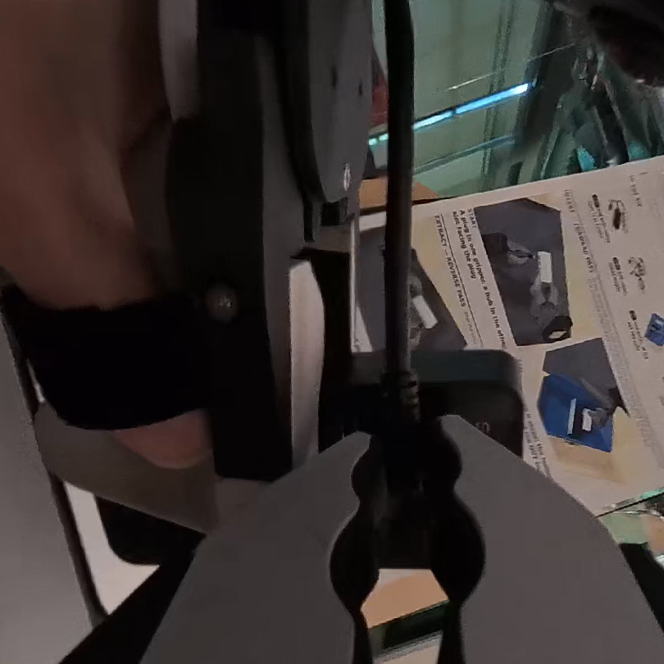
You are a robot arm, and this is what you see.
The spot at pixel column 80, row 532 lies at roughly 48.3 centimeters from the camera.
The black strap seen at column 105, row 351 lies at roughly 12.5 centimeters from the camera.
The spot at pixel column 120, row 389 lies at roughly 12.5 centimeters from the camera.
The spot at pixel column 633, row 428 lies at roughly 52.6 centimeters from the camera.
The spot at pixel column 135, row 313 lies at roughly 12.4 centimeters from the camera.
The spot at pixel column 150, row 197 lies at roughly 12.8 centimeters from the camera.
